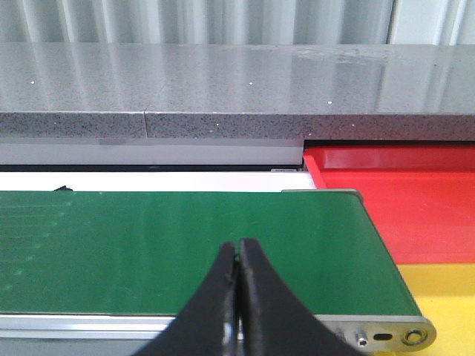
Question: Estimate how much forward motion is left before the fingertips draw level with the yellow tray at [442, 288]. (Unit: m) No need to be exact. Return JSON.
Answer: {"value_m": 0.18}

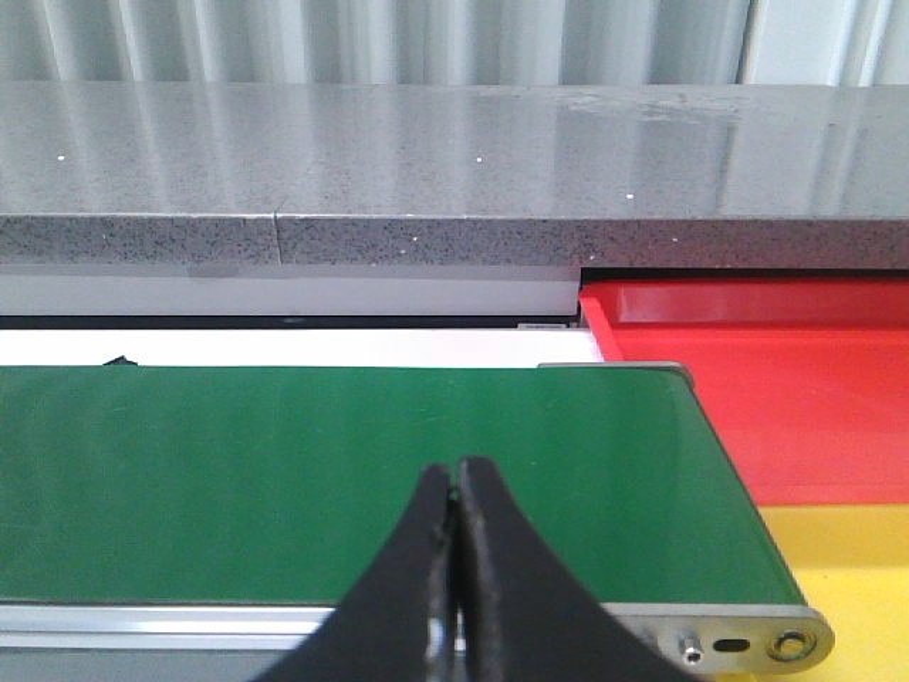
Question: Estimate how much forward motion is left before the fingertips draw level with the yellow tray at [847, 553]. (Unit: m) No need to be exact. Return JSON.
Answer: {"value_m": 0.18}

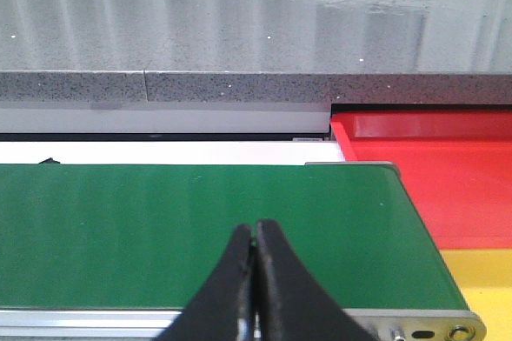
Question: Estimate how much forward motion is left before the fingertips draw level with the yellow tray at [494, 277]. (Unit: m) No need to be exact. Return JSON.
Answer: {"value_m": 0.18}

